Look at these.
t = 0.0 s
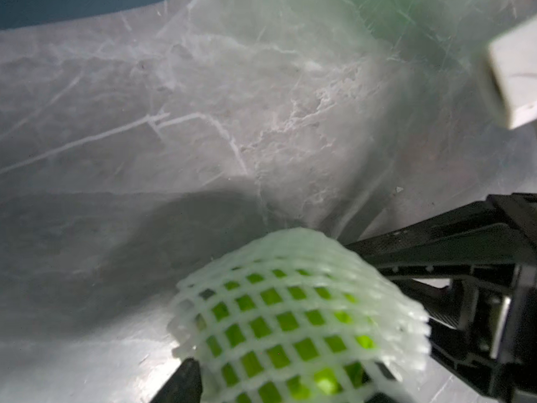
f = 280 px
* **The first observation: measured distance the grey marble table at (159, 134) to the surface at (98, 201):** 0.036 m.
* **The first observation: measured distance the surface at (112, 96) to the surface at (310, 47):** 0.099 m.
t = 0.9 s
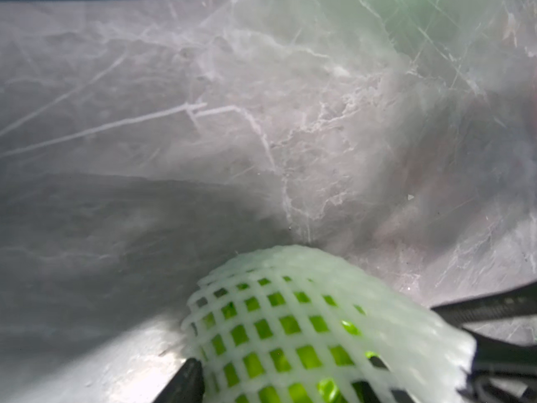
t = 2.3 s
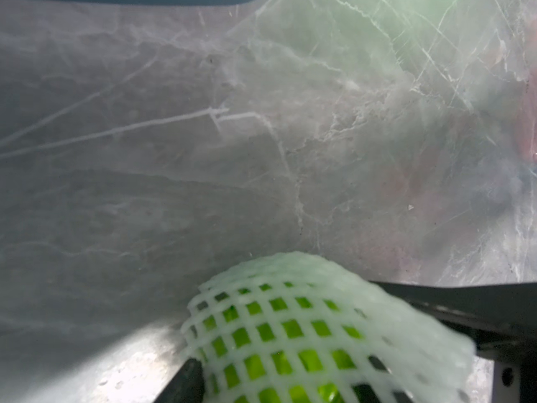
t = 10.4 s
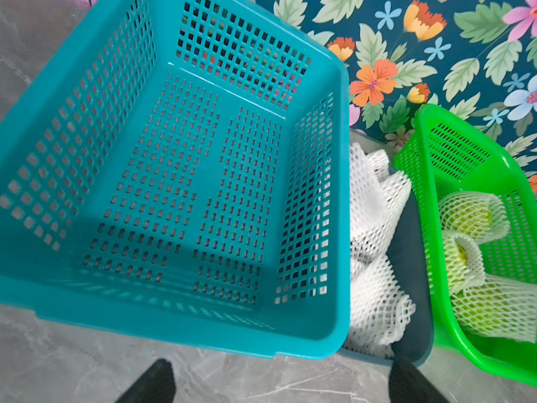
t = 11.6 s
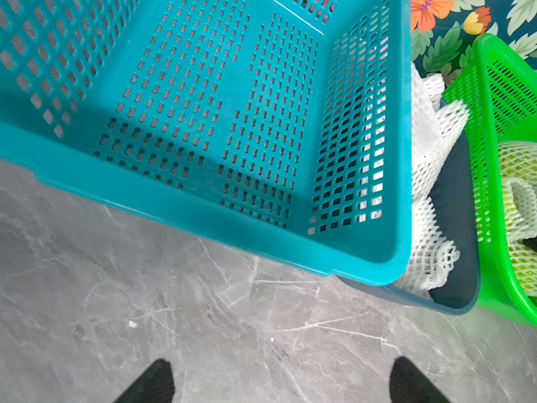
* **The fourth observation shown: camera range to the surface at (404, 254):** 0.354 m.
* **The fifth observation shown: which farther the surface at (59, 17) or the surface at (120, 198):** The surface at (59, 17).
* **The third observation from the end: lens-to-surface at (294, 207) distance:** 0.150 m.
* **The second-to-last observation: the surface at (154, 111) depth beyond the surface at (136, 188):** 0.055 m.
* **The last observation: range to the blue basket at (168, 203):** 0.127 m.
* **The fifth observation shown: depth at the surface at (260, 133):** 0.286 m.
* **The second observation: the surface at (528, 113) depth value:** 0.243 m.
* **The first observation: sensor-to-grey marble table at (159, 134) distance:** 0.129 m.
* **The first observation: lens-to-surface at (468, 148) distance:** 0.204 m.
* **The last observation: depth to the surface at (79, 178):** 0.118 m.
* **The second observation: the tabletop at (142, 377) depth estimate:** 0.123 m.
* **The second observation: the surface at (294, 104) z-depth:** 0.144 m.
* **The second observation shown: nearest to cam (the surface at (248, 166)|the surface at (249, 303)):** The surface at (249, 303).
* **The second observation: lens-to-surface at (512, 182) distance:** 0.236 m.
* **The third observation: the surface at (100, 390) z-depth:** 0.114 m.
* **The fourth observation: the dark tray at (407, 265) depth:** 0.344 m.
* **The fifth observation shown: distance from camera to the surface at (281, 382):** 0.224 m.
